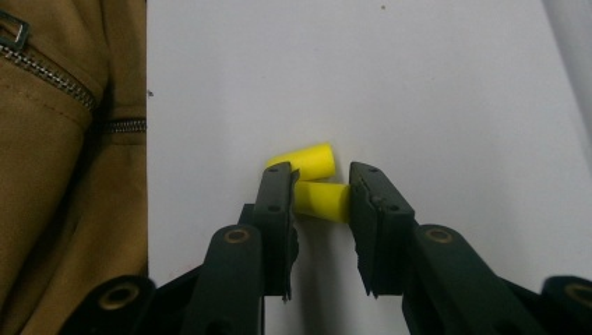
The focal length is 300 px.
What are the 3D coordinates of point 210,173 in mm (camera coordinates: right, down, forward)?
(-33, 2, 116)

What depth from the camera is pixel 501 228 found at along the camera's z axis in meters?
0.109

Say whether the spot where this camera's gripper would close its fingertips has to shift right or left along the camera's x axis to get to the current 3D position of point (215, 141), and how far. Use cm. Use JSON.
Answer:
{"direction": "left", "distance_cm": 4.0}

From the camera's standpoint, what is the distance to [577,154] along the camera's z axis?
11.3cm

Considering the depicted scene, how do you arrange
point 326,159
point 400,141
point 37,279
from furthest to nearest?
point 37,279, point 400,141, point 326,159

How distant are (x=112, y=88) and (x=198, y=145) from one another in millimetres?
90

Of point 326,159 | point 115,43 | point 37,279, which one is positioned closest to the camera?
point 326,159

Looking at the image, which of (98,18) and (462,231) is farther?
(98,18)

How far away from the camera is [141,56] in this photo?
0.175 meters

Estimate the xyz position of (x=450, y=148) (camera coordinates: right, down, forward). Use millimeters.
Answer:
(59, -7, 115)

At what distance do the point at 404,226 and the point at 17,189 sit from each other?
5.41 inches

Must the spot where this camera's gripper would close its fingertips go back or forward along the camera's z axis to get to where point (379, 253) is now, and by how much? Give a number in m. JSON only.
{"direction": "back", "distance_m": 0.046}

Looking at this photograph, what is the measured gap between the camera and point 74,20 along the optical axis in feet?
0.434

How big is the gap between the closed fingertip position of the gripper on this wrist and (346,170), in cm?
1.2

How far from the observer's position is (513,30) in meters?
0.125

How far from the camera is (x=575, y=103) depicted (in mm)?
118

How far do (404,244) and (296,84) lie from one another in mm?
79

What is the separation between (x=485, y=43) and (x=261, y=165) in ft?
0.343

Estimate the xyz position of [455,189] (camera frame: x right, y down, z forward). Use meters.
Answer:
(0.059, 0.008, 0.112)

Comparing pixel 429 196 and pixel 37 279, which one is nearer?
pixel 429 196

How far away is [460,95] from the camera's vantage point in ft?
0.393

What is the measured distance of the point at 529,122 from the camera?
0.117 metres

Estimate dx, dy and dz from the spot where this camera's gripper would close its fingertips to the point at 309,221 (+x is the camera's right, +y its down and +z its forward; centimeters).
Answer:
(-0.4, 1.3, -0.3)

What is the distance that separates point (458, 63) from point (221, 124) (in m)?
0.099

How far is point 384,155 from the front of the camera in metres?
0.116

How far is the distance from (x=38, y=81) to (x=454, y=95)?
0.162 metres
